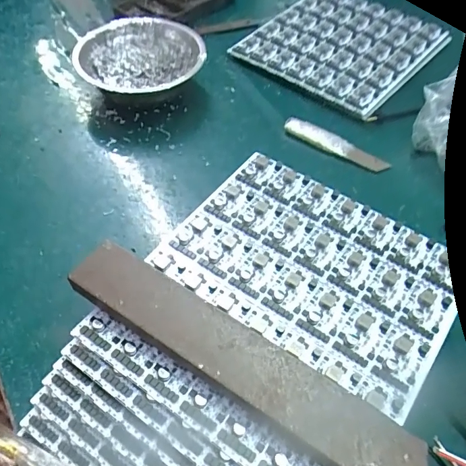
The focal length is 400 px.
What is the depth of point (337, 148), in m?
0.371
